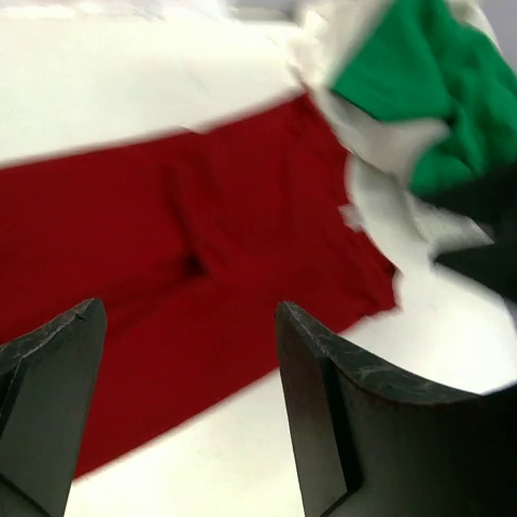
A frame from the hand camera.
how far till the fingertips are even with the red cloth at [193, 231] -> 18.0cm
